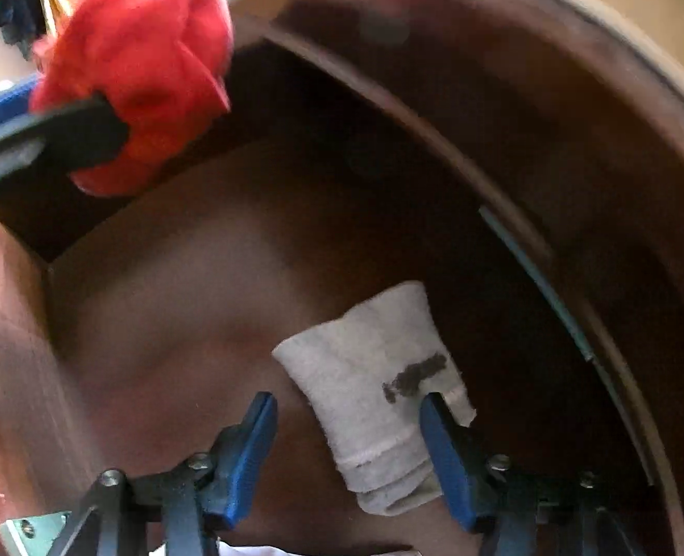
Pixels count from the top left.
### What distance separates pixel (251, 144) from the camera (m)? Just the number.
0.212

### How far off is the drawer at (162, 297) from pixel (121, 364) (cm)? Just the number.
4.5

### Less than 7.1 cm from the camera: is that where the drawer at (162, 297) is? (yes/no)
No

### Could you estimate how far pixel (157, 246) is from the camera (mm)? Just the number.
172

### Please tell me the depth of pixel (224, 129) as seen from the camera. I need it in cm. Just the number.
21.7

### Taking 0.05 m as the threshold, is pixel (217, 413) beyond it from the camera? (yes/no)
Yes

